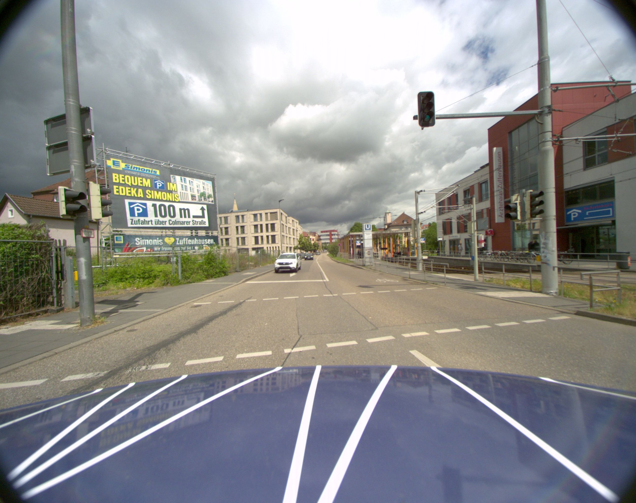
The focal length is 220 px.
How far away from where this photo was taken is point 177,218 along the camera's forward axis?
48.0 ft

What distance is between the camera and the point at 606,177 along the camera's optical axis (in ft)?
58.6

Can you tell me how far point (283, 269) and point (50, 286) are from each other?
1148 centimetres

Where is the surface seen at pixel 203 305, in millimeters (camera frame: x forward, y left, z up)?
(7414, 3846, -1707)

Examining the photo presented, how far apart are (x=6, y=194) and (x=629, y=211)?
47.2 metres

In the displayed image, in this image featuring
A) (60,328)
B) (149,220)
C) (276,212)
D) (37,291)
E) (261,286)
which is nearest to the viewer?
(60,328)

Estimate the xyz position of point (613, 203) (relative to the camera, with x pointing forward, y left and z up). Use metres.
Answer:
(17.48, -23.05, 3.93)

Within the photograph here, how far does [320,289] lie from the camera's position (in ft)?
32.4

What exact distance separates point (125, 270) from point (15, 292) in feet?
21.4

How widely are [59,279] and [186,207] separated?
9.55m

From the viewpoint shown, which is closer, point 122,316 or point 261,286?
point 122,316

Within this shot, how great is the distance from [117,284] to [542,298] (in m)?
17.3

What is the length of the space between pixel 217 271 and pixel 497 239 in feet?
105

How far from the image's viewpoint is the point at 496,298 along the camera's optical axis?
7213 mm

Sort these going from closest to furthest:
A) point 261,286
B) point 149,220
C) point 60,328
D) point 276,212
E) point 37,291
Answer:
point 60,328 → point 37,291 → point 261,286 → point 149,220 → point 276,212

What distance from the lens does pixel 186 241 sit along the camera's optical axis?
15097 mm

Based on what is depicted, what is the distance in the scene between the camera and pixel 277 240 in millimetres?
64987

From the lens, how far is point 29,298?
5788 mm

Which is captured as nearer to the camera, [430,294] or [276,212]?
[430,294]

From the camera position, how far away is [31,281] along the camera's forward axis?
574 cm

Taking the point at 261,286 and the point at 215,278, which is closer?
the point at 261,286

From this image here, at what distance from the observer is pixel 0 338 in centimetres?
471

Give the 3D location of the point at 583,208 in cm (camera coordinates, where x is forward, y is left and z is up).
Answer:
(1948, -2308, 392)
